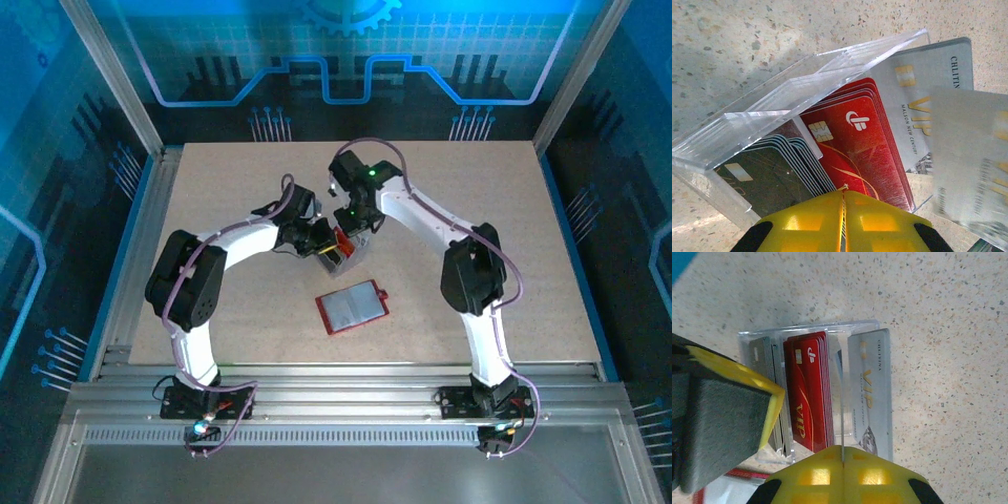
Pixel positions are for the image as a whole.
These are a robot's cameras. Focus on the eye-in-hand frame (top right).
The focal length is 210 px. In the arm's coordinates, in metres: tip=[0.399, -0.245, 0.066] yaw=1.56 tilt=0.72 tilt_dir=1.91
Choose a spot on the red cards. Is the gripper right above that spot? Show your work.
Red cards: pixel (850, 137)
Going straight down, the gripper lands at: (829, 191)
Error right in the image ≈ 0.006 m
Error up in the image ≈ 0.029 m
Image right, in the arm's axes = (cos(yaw), sin(yaw)) = (cos(1.56), sin(1.56)) = (0.011, 1.000)
Image up, in the arm's axes = (-sin(yaw), cos(yaw)) = (-1.000, 0.011)
Move = error right * image right + error up * image up = 0.006 * (0.011, 1.000) + 0.029 * (-1.000, 0.011) = (-0.029, 0.006) m
New position = tip + move = (0.399, -0.245) + (-0.029, 0.006) = (0.370, -0.239) m
Length of the move = sqrt((-0.029)^2 + 0.006^2) = 0.030 m
Lined up (within 0.02 m)? 0.030 >= 0.02, so no
